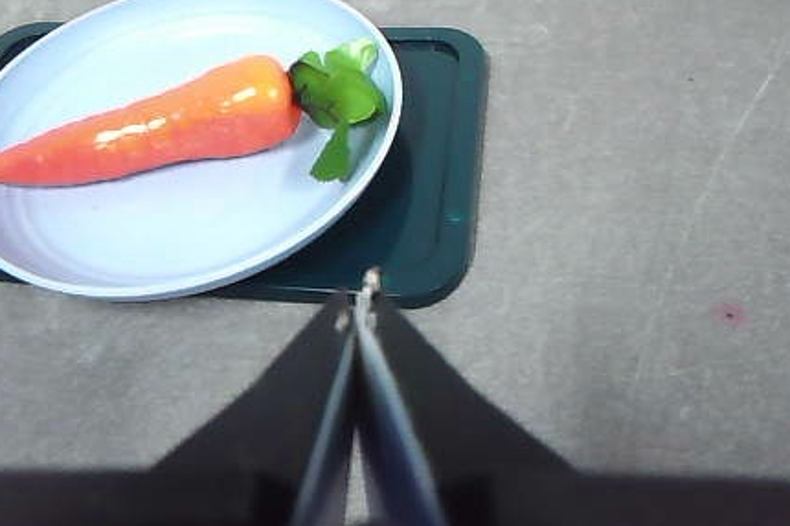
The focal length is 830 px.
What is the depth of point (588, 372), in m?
0.29
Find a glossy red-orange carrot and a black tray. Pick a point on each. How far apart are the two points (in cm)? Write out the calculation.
Glossy red-orange carrot: pixel (237, 109), depth ≈ 34.5 cm
Black tray: pixel (408, 227), depth ≈ 33.7 cm
Difference across the image ≈ 8.6 cm
Depth difference = 34.5 − 33.7 = 0.8 cm
Straight-line distance = √(difference across the image² + depth difference²) = √(8.6² + 0.8²) = 8.6 cm
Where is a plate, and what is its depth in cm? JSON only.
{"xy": [180, 228], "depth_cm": 34.7}
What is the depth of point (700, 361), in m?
0.29
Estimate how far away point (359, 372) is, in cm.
11.3
